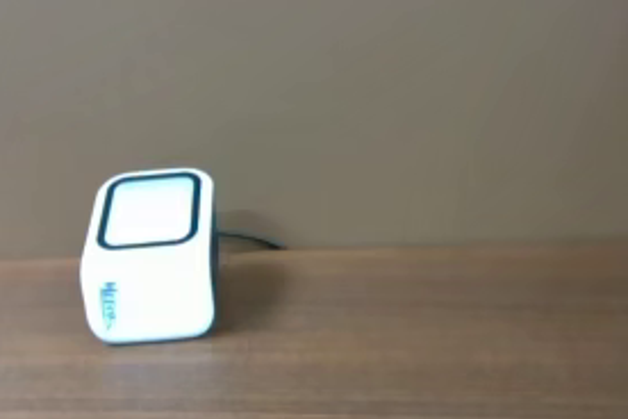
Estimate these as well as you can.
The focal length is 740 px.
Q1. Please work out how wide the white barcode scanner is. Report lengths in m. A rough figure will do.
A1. Maybe 0.09 metres.

